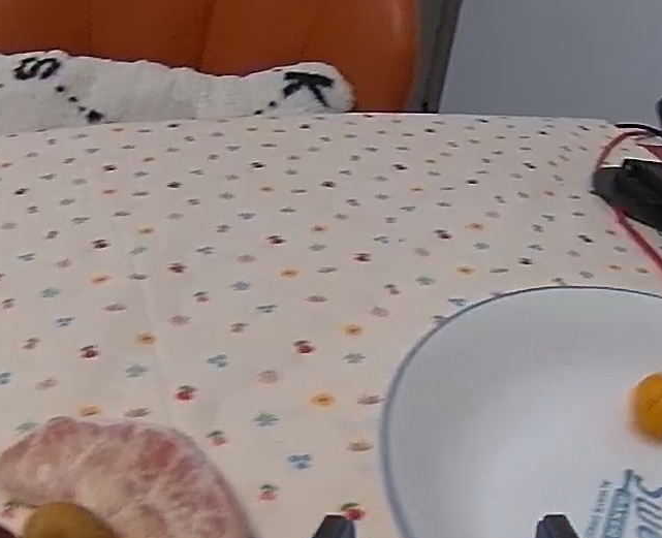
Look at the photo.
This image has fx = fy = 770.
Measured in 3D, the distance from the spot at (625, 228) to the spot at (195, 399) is 12 inches.
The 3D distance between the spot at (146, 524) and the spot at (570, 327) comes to 7 inches.
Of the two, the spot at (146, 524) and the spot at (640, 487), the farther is the spot at (640, 487).
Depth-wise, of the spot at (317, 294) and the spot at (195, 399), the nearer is the spot at (195, 399).
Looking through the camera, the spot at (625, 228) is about 18 inches away.
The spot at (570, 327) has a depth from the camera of 12 inches.
